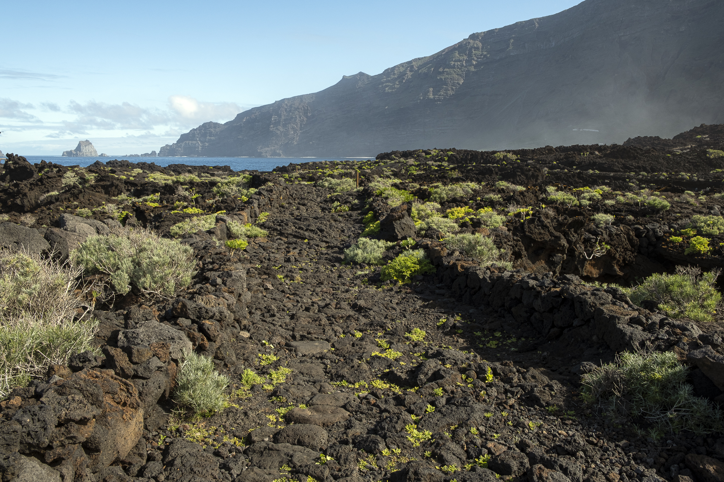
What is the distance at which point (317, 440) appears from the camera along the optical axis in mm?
3621

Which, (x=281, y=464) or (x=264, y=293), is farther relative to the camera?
(x=264, y=293)

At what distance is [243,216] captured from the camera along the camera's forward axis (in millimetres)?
13469

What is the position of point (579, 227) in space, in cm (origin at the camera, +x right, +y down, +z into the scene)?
(583, -37, 1147)

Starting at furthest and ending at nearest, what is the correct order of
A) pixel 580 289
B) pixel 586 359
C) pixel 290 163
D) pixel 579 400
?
1. pixel 290 163
2. pixel 580 289
3. pixel 586 359
4. pixel 579 400

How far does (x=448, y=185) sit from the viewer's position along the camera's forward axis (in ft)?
69.4

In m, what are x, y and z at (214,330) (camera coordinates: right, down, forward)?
(-1.69, 1.02, 4.91)

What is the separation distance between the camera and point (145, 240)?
759 cm

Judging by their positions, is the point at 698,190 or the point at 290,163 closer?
the point at 698,190

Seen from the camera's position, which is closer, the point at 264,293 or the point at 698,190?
the point at 264,293

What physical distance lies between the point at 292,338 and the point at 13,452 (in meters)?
3.56

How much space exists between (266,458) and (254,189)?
18.8 metres

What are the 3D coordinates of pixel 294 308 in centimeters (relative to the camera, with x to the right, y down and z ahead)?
(-111, 112, 704)

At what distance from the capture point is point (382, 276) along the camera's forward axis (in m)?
8.79

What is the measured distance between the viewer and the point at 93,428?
9.67 ft

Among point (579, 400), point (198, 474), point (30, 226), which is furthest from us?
point (30, 226)

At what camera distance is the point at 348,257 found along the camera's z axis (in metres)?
10.1

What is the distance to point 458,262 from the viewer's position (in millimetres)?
8297

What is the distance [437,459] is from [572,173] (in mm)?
26255

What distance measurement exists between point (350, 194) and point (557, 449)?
18383 millimetres

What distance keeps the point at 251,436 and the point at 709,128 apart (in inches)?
2325

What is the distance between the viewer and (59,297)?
5086 mm

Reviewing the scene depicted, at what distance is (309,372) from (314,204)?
1448cm
